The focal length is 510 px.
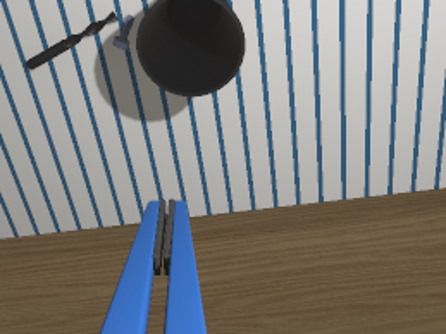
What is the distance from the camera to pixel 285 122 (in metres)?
0.54

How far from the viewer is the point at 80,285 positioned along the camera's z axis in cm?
154.5

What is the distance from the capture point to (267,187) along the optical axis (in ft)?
1.89

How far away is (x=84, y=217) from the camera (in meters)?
0.59

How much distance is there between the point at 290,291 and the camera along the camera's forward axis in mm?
1581

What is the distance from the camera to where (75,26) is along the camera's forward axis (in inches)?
18.68

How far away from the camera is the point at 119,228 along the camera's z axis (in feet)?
4.71

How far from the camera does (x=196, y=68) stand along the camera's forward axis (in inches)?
16.73
